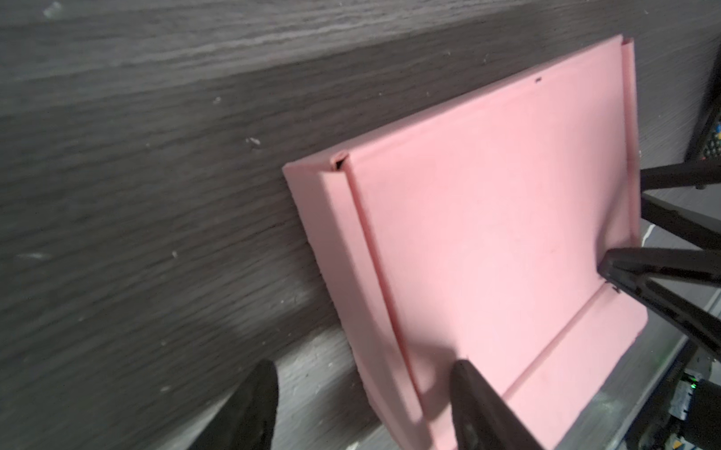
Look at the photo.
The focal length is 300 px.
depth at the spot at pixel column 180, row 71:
0.084 m
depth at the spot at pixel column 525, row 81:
0.095 m
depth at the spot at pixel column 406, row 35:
0.119 m
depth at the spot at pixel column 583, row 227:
0.126 m
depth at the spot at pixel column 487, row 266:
0.098 m
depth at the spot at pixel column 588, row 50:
0.112 m
